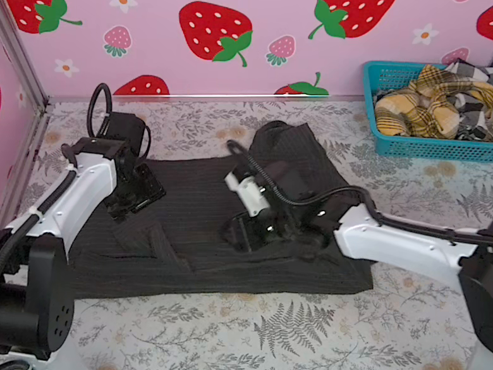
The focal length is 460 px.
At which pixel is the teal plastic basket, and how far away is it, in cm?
(380, 76), 119.7 cm
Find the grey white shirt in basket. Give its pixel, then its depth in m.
(477, 119), 1.004 m
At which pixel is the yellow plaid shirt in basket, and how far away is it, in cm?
(425, 111), 107.1 cm
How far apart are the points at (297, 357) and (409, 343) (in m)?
0.208
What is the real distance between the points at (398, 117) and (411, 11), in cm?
25.2
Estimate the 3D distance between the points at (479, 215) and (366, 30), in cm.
49.5
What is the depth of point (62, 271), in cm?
49.0
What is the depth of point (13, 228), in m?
0.498
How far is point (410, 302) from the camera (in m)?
0.895
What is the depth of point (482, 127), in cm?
100.1
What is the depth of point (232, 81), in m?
1.234
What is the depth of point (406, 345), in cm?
84.4
